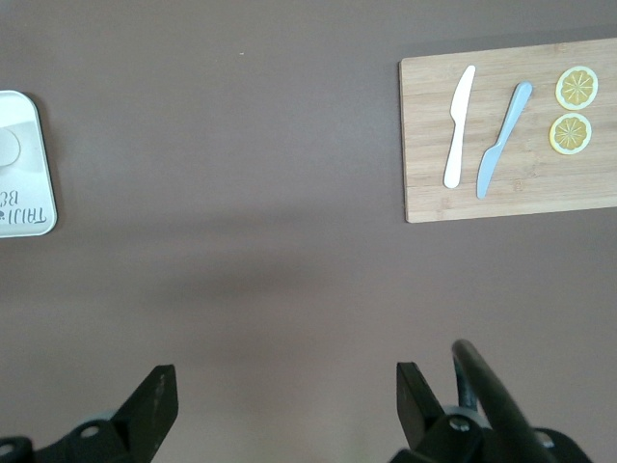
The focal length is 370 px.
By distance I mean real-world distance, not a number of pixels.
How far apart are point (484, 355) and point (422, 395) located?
0.573 metres

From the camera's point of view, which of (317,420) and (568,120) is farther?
(317,420)

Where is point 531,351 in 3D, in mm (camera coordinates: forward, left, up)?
(610, -364, -195)

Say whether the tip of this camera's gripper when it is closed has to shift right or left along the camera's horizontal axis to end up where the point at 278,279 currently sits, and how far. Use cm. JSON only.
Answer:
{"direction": "left", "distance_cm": 4.2}

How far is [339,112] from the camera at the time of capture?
0.554 metres

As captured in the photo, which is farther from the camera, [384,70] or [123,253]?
[123,253]

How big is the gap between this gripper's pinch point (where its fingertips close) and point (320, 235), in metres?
0.427

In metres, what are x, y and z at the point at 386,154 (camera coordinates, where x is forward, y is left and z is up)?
(0.563, -0.113, 0.118)

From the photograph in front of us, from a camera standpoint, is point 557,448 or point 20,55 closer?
point 557,448

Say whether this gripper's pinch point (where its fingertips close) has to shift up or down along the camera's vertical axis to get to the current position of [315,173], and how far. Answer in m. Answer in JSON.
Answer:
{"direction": "up", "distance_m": 0.151}

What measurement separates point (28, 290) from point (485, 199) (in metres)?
0.749

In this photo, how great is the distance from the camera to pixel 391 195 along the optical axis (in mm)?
573

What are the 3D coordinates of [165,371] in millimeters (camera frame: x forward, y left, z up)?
(144, 57, -54)

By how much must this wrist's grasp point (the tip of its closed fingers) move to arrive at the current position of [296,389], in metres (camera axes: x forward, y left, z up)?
(0.467, 0.014, -0.205)

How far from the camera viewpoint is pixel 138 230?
59.2cm

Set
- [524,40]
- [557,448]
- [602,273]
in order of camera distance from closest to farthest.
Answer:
[557,448]
[524,40]
[602,273]

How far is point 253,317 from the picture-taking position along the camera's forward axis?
612mm

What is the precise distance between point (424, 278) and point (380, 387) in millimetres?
202

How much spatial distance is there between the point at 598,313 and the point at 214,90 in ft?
2.289

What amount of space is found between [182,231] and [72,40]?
0.322 m

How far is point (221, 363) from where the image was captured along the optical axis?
2.055ft

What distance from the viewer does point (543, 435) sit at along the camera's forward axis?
0.096 metres

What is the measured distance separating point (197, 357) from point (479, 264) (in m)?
0.486

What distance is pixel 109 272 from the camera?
0.605 meters

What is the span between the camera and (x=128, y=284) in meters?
0.607

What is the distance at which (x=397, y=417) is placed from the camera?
63.6 centimetres

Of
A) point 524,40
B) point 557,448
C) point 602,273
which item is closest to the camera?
point 557,448
